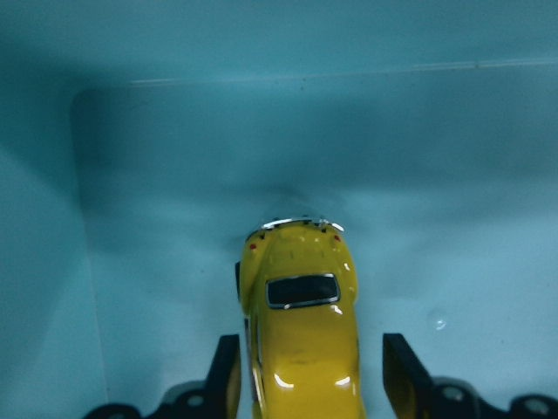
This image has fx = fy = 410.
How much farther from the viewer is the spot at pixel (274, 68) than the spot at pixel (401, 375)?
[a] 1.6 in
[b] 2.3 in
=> a
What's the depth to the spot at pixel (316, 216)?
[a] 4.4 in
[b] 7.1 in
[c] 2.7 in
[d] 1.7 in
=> b
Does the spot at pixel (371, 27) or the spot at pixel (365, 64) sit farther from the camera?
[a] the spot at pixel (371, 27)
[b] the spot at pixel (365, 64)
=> b
